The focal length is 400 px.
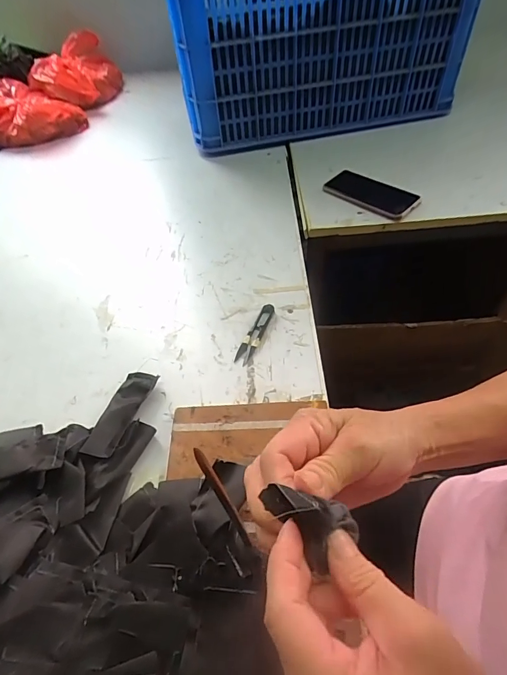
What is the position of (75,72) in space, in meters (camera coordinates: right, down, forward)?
(-0.452, -0.673, 1.019)

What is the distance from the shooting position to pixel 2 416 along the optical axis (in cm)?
49.8

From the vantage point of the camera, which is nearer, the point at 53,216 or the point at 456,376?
the point at 53,216

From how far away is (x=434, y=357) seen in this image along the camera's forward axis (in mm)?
974

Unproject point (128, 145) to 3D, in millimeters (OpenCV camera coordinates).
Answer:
(-291, -447, 937)

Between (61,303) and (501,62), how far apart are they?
3.537 ft

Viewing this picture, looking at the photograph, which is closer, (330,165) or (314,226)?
(314,226)

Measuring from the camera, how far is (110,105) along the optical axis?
107.0 cm

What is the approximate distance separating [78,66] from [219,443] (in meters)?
1.089

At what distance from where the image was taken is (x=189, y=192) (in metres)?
0.815

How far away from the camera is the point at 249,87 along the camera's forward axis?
0.760 m

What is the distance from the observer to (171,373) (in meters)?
0.518

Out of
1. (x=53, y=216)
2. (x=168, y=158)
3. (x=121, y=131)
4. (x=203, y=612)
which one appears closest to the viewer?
(x=203, y=612)

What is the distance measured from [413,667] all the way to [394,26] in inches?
35.69

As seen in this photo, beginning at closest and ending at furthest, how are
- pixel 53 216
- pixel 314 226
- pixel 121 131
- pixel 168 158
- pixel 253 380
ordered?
pixel 253 380 < pixel 314 226 < pixel 53 216 < pixel 168 158 < pixel 121 131

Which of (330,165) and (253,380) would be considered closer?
(253,380)

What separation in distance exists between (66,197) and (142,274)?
327 millimetres

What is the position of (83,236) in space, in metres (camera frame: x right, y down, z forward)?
(-0.299, -0.177, 0.707)

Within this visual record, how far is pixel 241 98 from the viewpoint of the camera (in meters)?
0.768

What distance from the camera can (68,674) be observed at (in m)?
0.289

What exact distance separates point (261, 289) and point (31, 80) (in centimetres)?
93.9

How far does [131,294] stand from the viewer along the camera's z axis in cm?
62.0

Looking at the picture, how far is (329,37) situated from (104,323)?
24.55 inches
